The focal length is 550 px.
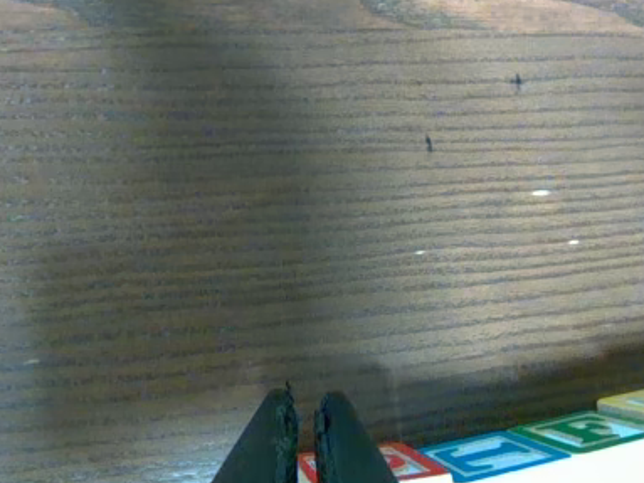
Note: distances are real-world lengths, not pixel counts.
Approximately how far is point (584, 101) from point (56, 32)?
15.8 centimetres

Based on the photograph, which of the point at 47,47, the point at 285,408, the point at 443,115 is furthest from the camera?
the point at 443,115

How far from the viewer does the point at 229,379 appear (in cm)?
13.5

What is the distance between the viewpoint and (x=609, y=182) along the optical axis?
17.5 cm

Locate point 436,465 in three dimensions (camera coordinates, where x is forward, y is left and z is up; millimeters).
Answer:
(123, -25, -50)

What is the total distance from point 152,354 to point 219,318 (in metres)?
0.018

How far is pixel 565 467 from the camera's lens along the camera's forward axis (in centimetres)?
12.1

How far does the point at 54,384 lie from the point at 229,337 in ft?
0.135

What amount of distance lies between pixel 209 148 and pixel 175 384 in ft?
0.195

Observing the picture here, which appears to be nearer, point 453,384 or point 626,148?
point 453,384

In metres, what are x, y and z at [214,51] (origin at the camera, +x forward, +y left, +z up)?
(0.145, 0.029, 0.051)

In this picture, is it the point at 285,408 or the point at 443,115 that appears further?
the point at 443,115

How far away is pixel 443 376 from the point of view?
151 mm

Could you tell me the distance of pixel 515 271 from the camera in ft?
0.529

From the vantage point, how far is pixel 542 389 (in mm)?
158

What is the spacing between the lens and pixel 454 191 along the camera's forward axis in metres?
0.159

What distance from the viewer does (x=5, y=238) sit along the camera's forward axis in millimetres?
125

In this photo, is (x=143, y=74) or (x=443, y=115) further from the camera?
(x=443, y=115)

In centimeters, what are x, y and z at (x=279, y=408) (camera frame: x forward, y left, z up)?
(8.5, 0.7, -2.6)

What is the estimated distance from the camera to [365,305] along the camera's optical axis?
14.7 centimetres

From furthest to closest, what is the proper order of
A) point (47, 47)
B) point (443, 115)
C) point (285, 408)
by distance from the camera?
point (443, 115) → point (47, 47) → point (285, 408)

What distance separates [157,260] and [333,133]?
0.058 meters

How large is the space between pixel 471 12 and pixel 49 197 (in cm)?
13.4
